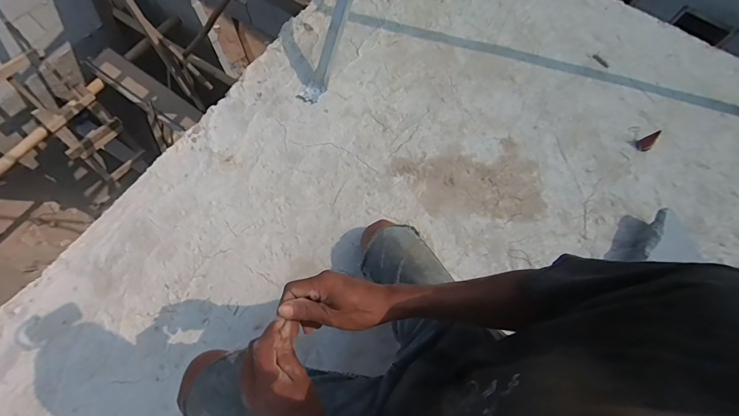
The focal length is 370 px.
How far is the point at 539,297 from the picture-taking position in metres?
0.396

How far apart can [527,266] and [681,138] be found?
2.237 feet

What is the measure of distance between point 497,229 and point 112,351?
995 millimetres

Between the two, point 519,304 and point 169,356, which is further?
point 169,356

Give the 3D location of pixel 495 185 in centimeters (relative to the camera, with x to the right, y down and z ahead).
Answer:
(36.1, -6.4, 105.1)

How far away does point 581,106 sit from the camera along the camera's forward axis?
46.64 inches

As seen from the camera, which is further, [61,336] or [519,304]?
[61,336]

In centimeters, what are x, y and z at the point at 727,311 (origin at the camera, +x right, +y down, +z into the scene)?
(20.2, 5.8, 20.7)

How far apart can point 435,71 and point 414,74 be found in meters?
0.068

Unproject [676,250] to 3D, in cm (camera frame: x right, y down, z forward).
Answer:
(77.2, 10.7, 92.6)

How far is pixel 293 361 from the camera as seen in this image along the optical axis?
0.409 m

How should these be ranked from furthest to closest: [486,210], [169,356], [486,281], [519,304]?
1. [486,210]
2. [169,356]
3. [486,281]
4. [519,304]

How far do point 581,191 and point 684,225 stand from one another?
27.4 centimetres

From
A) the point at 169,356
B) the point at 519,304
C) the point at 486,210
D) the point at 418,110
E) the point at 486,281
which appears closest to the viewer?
the point at 519,304

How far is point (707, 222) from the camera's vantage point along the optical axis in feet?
3.446

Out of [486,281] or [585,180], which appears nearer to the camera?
[486,281]

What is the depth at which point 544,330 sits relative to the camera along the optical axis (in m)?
0.344

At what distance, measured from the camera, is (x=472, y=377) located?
1.351 ft

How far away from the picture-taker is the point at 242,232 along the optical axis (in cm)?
96.3

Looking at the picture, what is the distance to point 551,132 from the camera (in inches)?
44.72

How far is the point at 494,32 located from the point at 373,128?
1.888 feet

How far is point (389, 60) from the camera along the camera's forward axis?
1198mm

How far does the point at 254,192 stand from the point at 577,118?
1.012 m
